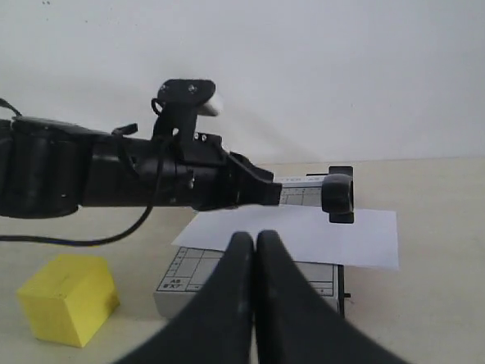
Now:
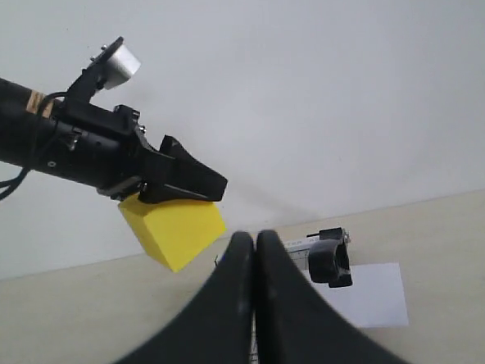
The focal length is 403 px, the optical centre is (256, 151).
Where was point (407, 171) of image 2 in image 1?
[419, 125]
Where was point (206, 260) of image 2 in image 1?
hidden
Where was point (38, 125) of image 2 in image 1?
moved
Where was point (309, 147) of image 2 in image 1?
[324, 87]
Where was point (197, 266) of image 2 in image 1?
hidden
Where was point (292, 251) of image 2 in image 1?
[292, 187]
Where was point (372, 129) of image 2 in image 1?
[392, 77]
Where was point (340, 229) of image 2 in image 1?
[350, 168]
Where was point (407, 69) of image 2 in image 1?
[442, 16]
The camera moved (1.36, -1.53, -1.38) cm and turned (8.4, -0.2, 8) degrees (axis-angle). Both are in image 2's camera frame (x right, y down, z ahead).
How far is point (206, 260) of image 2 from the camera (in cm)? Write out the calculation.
In image 1: hidden, so can't triangulate
Depth ≈ 69.6 cm
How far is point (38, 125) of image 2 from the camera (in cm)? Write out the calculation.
In image 1: it moved, so can't triangulate
Depth ≈ 27.6 cm
